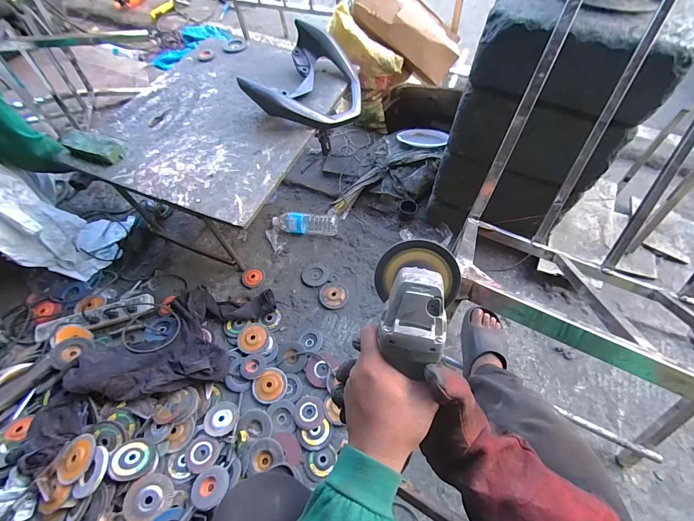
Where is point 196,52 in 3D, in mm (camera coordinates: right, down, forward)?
(-574, -790, 1194)

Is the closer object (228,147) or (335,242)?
(228,147)

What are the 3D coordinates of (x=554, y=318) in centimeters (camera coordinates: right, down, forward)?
(22.0, 6.1, 33.3)

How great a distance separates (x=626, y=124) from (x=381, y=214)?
0.76 metres

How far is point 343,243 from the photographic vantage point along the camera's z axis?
1.22m

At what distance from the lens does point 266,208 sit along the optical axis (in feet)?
4.31

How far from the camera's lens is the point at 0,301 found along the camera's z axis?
1.16 m

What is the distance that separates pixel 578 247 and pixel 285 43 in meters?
2.23

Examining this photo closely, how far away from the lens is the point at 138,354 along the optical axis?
86.2 centimetres

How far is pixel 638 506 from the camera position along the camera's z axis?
0.78m

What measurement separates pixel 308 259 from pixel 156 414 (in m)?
0.65

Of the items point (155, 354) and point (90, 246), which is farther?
point (90, 246)

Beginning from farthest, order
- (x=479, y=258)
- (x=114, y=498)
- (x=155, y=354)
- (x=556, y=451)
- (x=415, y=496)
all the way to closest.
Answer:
(x=479, y=258)
(x=155, y=354)
(x=114, y=498)
(x=415, y=496)
(x=556, y=451)

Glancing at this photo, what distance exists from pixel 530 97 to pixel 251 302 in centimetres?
93.9

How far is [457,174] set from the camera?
98.7cm

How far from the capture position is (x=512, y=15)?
0.67 m

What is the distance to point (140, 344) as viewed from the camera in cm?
89.2

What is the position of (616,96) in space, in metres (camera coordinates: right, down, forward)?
(0.525, -0.320, 0.613)

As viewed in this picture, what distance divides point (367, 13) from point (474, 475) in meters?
1.39

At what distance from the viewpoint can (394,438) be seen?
0.29 meters

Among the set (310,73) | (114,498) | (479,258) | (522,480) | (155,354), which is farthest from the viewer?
(479,258)

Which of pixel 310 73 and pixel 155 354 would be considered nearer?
pixel 155 354

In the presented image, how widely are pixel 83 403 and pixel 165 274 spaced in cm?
47.7
